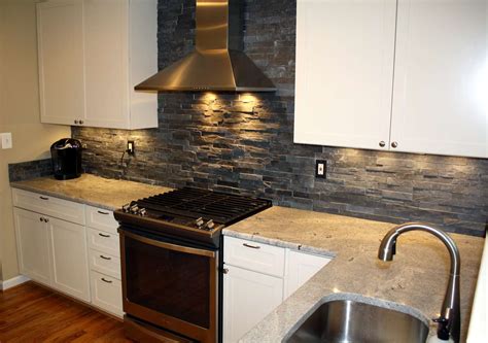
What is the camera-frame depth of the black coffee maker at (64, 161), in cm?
368.2
